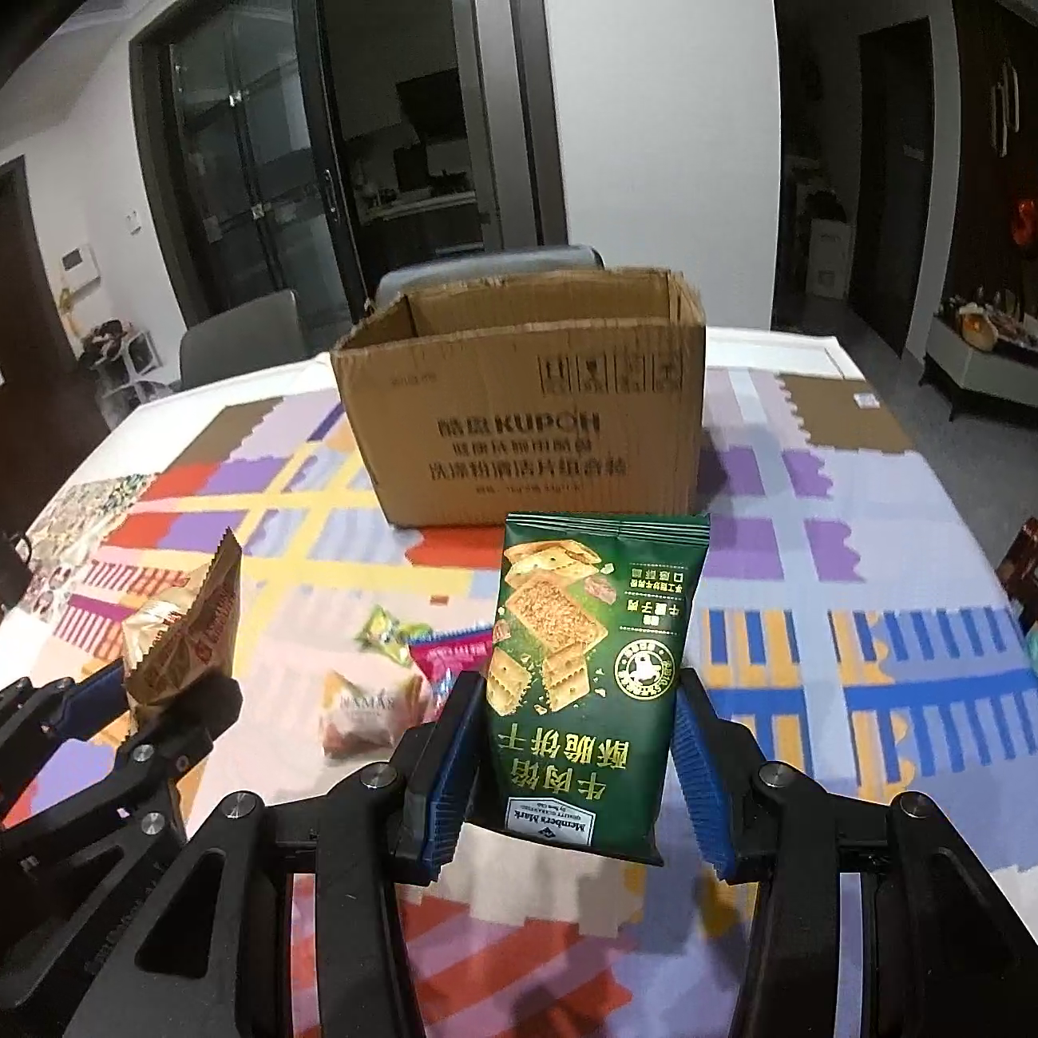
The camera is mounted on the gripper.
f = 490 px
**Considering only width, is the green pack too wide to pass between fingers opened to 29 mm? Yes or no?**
yes

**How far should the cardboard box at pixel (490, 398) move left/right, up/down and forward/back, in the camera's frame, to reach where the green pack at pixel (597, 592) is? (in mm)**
right: 57 mm, down: 101 mm and back: 173 mm

